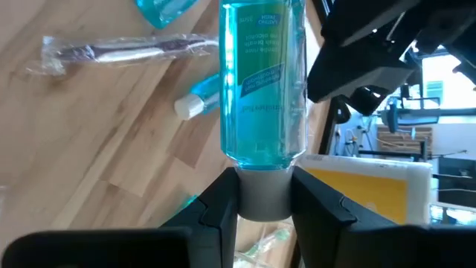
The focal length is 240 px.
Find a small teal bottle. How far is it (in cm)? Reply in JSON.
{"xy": [262, 23], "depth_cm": 7.3}
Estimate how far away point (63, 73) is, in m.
0.172
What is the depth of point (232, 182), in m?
0.087
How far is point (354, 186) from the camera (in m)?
0.375
